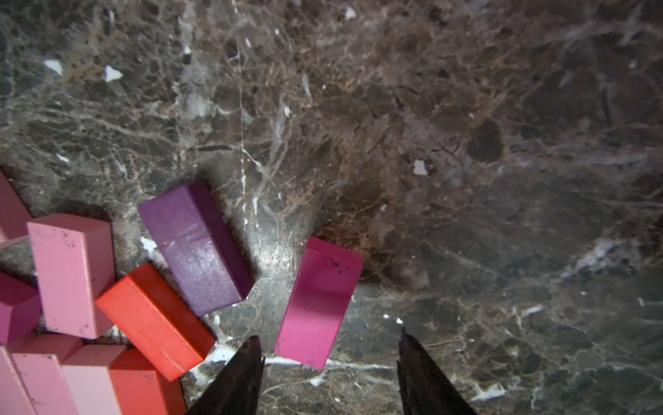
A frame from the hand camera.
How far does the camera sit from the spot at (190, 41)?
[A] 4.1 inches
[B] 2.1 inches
[A] 4.1 inches

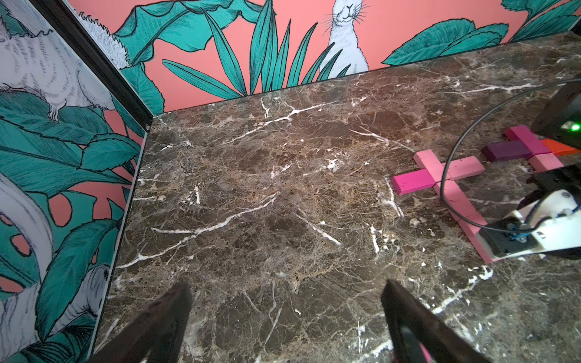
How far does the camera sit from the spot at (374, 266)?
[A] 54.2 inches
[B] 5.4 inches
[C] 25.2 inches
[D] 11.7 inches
[D] 11.7 inches

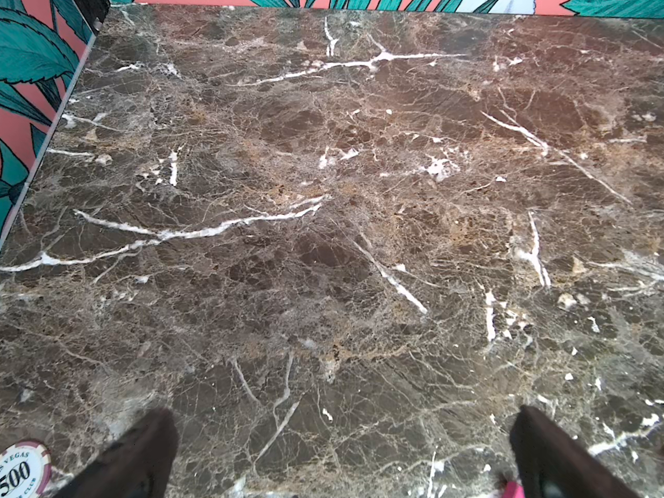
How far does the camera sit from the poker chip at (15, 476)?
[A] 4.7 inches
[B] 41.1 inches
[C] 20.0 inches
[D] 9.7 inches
[D] 9.7 inches

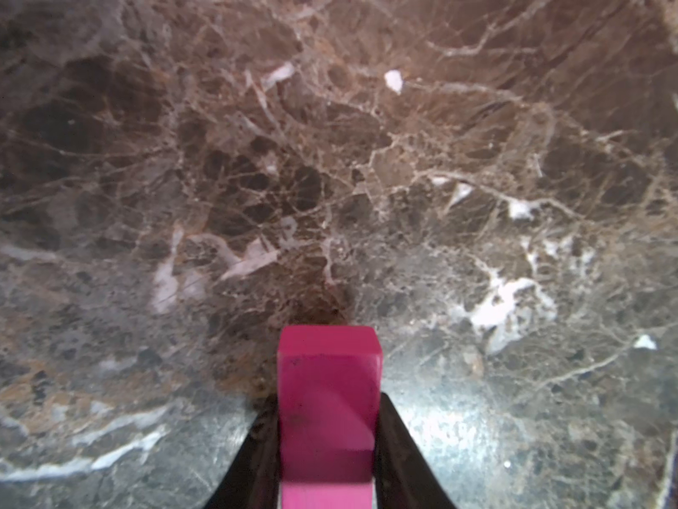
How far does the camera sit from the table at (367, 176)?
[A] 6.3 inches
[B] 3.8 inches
[B] 3.8 inches

